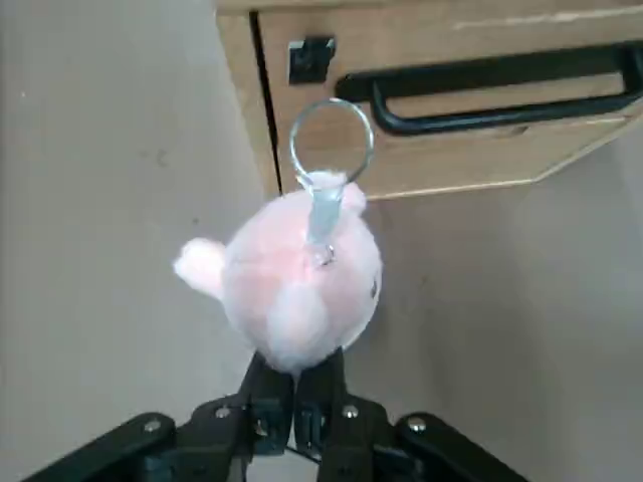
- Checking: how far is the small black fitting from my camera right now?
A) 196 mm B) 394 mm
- A
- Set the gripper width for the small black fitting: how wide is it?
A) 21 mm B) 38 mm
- A
